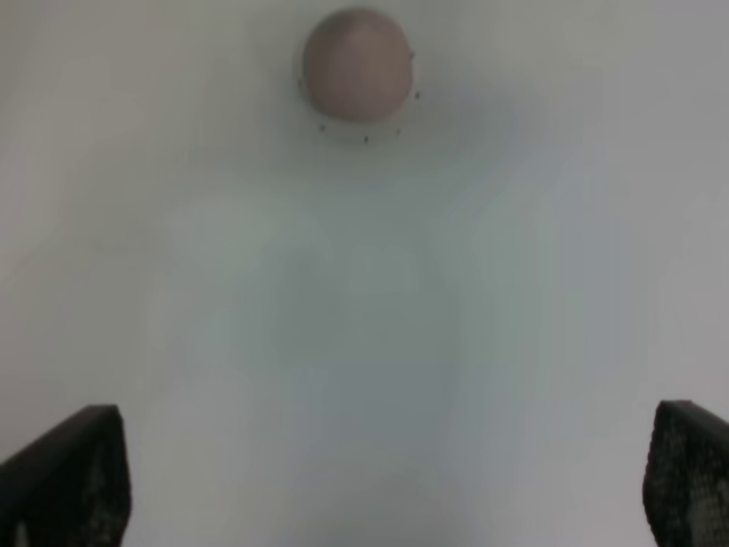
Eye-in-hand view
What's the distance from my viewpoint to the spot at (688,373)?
0.367 m

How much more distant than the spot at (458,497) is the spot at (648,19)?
0.117 m

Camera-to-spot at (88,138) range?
0.434 m

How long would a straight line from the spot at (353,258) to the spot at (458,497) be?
0.142 m

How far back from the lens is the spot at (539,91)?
0.441 m

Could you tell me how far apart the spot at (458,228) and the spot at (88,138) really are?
0.238 m

